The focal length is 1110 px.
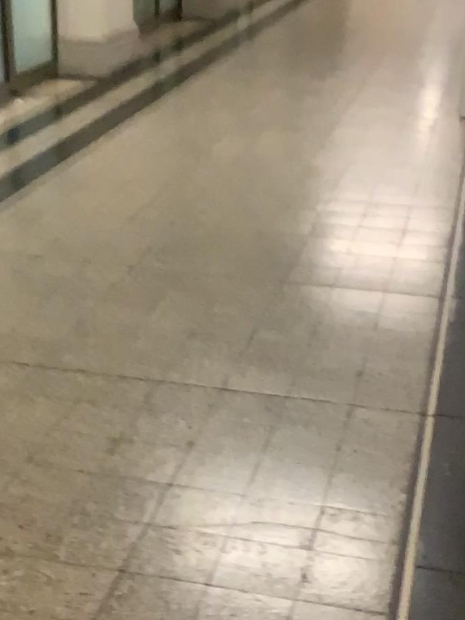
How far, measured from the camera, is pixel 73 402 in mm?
3262

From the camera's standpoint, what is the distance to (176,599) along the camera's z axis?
2392mm

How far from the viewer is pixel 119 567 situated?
249cm

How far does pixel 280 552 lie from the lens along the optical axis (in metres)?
2.57

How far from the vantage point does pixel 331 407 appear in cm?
326

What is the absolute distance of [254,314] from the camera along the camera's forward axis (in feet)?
12.9

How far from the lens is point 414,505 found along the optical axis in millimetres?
2769

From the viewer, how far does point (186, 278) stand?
429 cm
